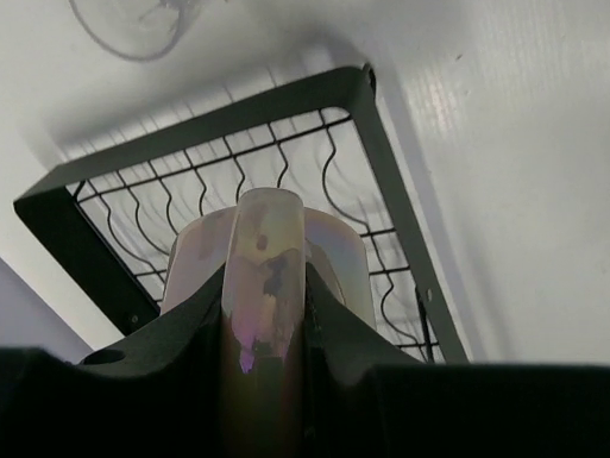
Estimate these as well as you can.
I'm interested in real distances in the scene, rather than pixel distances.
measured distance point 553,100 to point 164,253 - 0.33 m
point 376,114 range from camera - 0.26 m
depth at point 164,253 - 0.43 m
